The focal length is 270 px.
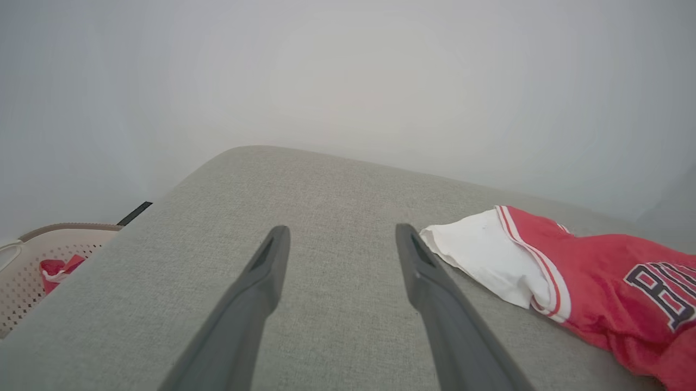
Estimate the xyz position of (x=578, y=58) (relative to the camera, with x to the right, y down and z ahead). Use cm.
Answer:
(43.5, -24.3, 47.5)

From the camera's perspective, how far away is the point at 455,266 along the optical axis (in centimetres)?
27.5

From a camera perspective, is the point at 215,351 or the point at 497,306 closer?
the point at 215,351

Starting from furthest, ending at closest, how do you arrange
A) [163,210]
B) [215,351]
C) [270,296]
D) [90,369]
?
[163,210] → [90,369] → [270,296] → [215,351]

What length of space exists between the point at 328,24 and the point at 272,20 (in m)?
0.11

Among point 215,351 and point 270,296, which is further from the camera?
point 270,296

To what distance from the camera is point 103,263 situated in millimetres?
247

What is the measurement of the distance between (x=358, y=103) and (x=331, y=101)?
0.06 m

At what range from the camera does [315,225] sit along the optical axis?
0.31m

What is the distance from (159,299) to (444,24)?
56.7cm

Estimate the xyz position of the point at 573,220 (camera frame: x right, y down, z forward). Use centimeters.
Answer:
(33.4, 4.6, 38.0)

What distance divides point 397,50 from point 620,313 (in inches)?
19.11

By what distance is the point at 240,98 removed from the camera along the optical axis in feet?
1.92

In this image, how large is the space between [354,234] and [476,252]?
0.431 feet

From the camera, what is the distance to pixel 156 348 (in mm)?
199

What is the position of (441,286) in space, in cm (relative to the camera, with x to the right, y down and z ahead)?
(2.6, 2.7, 7.3)

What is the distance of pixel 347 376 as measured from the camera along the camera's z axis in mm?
197

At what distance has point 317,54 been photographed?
517 millimetres

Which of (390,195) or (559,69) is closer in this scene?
(390,195)

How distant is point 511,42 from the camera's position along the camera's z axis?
0.47 m

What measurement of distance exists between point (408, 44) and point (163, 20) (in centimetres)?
47.8

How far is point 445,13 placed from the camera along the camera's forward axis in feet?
1.49

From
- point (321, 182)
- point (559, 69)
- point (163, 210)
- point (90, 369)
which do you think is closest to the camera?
point (90, 369)
